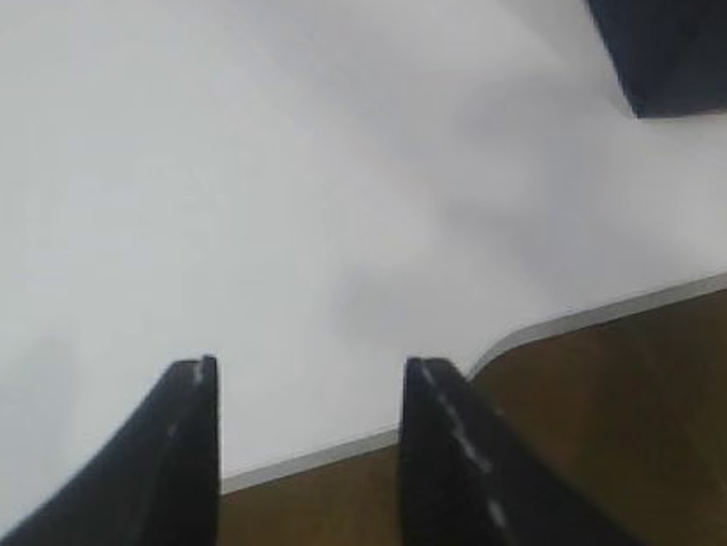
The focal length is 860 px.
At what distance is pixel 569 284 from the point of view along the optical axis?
38.8 cm

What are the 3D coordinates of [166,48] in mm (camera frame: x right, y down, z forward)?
(-106, -120, 451)

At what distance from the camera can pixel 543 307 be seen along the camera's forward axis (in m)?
0.382

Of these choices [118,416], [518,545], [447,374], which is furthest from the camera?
[118,416]

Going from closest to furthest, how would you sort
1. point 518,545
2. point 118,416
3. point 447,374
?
point 518,545 < point 447,374 < point 118,416

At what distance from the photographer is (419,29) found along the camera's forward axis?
0.469 metres

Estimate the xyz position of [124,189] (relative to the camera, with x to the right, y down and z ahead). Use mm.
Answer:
(-114, -39, 403)

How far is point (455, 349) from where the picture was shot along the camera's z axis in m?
0.370

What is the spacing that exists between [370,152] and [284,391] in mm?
131

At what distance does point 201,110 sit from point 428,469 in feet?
1.168

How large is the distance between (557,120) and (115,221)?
22.2 centimetres

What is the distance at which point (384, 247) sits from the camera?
1.291ft

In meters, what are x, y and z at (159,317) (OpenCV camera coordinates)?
(-0.088, 0.019, 0.370)

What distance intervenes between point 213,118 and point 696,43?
8.85 inches

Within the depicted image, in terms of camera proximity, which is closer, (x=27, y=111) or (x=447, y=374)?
(x=447, y=374)

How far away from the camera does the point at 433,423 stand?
101 mm

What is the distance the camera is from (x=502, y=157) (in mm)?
423

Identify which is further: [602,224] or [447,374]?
[602,224]

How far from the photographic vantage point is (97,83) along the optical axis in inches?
17.13

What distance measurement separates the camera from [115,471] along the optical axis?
0.087m

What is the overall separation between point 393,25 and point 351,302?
17.6cm

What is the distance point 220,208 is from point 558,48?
20.3cm
